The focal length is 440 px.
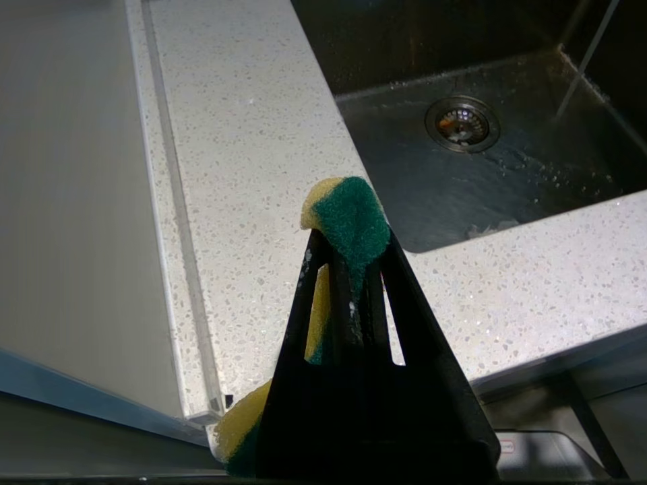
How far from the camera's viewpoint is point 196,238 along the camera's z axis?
356 mm

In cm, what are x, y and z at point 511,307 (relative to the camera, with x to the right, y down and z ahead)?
(14.1, 4.9, 33.0)

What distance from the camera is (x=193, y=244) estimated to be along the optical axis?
35.3cm

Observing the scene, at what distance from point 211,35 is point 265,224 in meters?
0.245

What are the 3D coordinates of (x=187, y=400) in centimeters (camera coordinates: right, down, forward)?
(-8.1, 9.4, 25.5)

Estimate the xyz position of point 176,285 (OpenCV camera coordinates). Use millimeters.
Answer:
(-99, 29, 291)

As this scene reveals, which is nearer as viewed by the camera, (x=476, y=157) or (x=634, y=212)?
(x=634, y=212)

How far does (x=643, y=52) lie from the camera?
2.076 ft

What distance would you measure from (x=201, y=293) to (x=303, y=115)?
0.198m

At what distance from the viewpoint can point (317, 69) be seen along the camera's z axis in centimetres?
45.3

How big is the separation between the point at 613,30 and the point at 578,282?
0.557 meters

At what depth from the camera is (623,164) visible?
671 millimetres

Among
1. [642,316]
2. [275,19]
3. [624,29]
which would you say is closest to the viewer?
[642,316]

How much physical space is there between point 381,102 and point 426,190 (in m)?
0.185

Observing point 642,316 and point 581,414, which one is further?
point 581,414

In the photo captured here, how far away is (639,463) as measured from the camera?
0.926 meters

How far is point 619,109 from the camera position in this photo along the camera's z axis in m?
0.701

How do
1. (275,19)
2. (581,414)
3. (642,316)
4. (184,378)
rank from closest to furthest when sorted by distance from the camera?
(184,378) < (642,316) < (275,19) < (581,414)

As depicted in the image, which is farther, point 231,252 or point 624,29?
point 624,29

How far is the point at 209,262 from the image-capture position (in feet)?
1.138

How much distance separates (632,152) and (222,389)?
0.702 metres

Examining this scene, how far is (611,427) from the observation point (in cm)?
98.5

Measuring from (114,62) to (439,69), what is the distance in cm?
57.4
